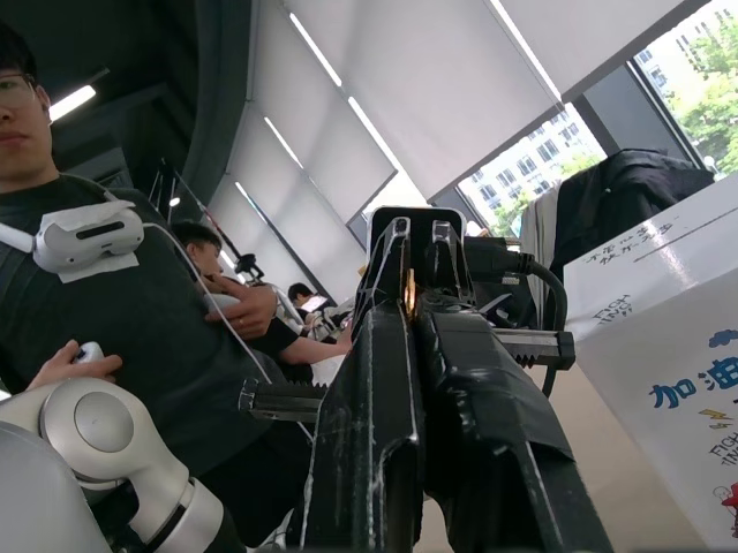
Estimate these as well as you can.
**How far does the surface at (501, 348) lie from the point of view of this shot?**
6.8 cm.

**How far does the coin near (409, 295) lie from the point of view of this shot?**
9.0 cm.

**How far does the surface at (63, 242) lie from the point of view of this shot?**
64.1 cm.

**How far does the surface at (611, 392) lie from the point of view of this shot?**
20.1 cm.

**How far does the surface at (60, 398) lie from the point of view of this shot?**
25.2 cm.

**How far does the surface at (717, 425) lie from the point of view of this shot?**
18.5 cm.

